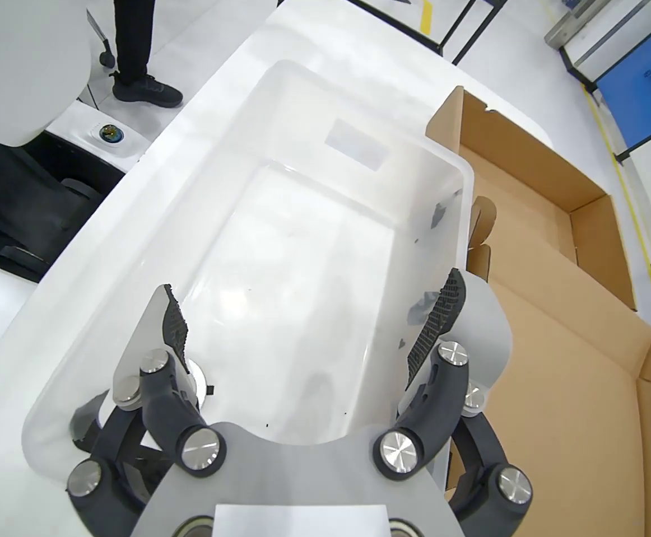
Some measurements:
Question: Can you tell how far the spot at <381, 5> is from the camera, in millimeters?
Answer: 2088

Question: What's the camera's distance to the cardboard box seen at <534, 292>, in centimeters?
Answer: 28.4

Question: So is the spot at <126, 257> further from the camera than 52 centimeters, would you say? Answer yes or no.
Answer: no

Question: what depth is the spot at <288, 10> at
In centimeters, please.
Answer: 42.4

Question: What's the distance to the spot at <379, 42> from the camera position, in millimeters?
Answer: 478

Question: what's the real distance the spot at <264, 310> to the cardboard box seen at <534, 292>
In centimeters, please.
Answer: 27.7

